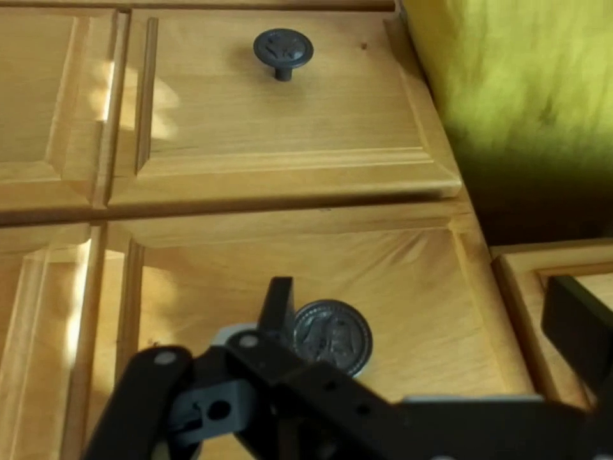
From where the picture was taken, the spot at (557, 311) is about 146 millimetres away.
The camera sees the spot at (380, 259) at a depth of 206 millimetres.
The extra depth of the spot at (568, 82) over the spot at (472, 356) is 63 millimetres.
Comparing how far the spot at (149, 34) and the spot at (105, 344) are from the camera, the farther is the spot at (149, 34).
